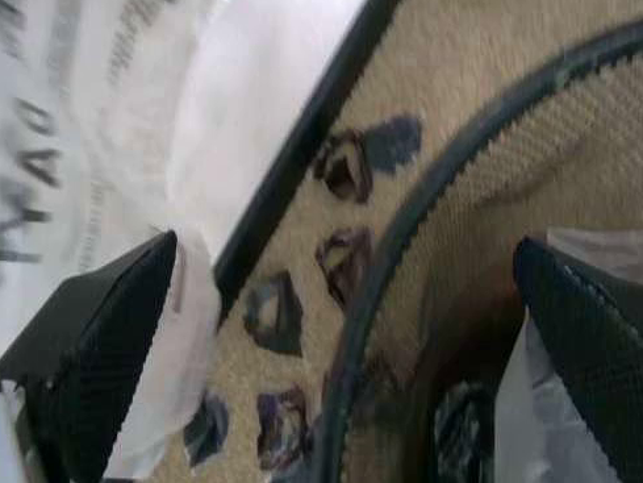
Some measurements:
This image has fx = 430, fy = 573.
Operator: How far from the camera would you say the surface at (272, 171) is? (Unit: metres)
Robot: ~0.415 m
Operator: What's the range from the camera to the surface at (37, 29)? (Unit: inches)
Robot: ~8.0 in
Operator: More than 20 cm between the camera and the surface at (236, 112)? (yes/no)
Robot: yes
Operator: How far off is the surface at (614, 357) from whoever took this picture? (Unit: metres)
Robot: ~0.084 m
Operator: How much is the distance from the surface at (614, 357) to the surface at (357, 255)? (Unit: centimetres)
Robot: ~34.2 cm
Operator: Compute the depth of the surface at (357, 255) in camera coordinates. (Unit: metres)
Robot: ~0.426 m
